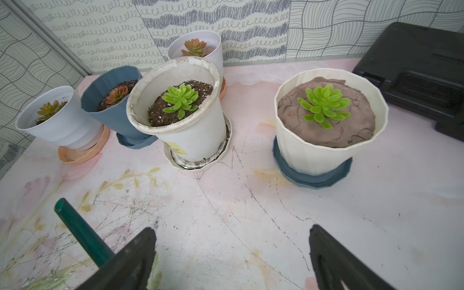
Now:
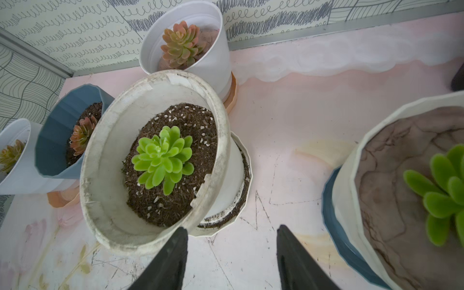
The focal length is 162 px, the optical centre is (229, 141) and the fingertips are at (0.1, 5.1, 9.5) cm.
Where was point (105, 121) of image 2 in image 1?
[144, 79]
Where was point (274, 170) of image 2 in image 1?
[246, 133]
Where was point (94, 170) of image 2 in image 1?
[135, 103]
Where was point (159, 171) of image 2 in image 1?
[178, 104]
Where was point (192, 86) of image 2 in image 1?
[202, 64]
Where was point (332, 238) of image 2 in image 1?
[279, 167]
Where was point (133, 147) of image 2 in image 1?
[157, 100]
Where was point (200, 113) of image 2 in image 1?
[202, 84]
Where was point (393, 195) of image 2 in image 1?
[296, 112]
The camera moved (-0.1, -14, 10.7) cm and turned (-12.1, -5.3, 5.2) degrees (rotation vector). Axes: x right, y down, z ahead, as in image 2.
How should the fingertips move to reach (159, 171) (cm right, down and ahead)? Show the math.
Same point in image 1: (178, 104)
Lens distortion: small
With the camera's turn undone = (178, 104) rotated by (12.1, 5.3, -5.2) degrees = (186, 72)
Shift in y = 72 - 171 = -99 px
Pixels from centre = 72 - 141 = -69 px
Depth = (focal length · move down - pixels from centre · move ahead) / shift = (162 · (-14) - (-69) · 10.7) / (-99) = (-2268 - (-738.3)) / (-99) = -1529.7 / (-99) = 15.5 cm
Right of the camera ≈ -6.7 cm
Down from the camera ≈ 2.7 cm
From the fingertips = (right, down, depth) - fingertips = (-6.7, 2.7, 15.5) - (0.1, 5.1, 9.5) = (-6.8, -2.4, 6.0) cm
Between the fingers? no
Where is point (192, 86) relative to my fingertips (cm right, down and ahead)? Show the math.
Same point in image 1: (202, 64)
Lens distortion: small, but non-square pixels can throw off triangulation
Estimated depth ≈ 16.9 cm
Right of the camera ≈ -3.9 cm
Down from the camera ≈ -5.3 cm
From the fingertips = (right, down, depth) - fingertips = (-3.9, -5.3, 16.9) - (0.1, 5.1, 9.5) = (-4.0, -10.4, 7.4) cm
Between the fingers? no
